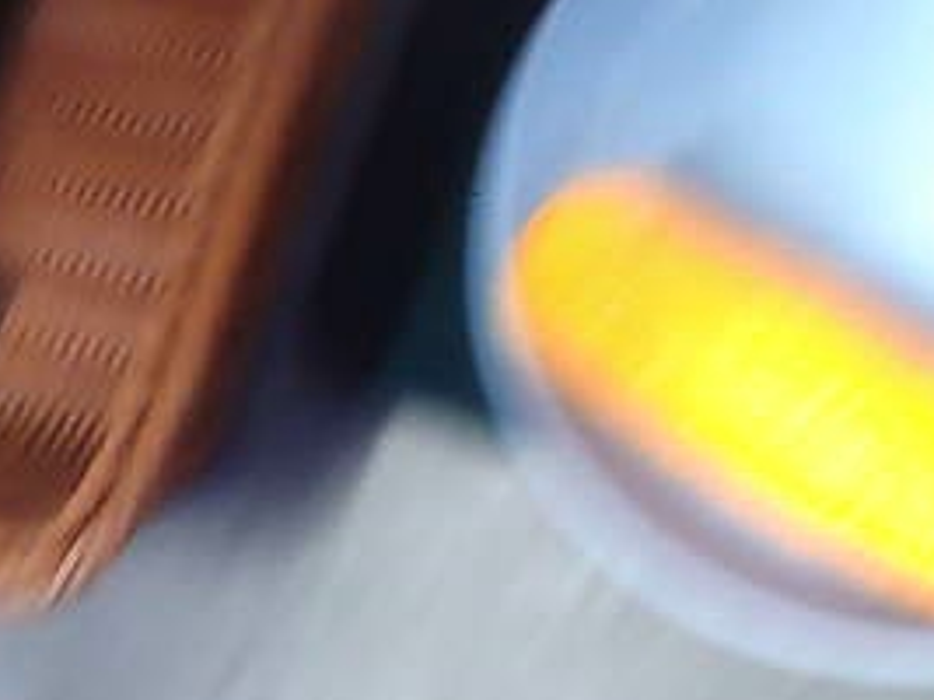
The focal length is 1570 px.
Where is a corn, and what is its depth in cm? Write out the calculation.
Pixel: (781, 390)
Edges: (755, 526), (889, 308)
Size in the image = √((889 - 755)² + (526 - 308)²) = 256 px
Physical size ≈ 5.2 cm
Depth = focal length · physical size / size in the image = 1570 · 5.2 / 256 = 31.9 cm
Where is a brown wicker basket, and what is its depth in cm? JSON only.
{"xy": [166, 78], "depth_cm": 42.5}
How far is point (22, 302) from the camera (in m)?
0.429
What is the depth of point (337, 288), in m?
0.396
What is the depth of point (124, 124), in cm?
42.7
